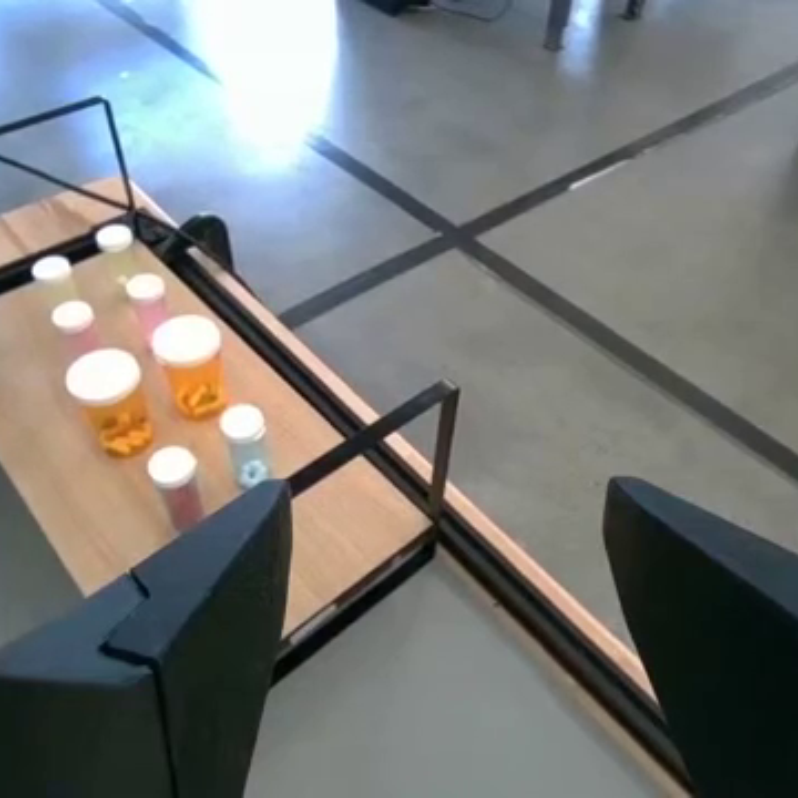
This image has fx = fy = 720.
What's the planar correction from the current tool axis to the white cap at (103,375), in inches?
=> left: 7.6in, down: 3.6in
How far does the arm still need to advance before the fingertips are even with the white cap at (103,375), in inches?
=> 13.3in
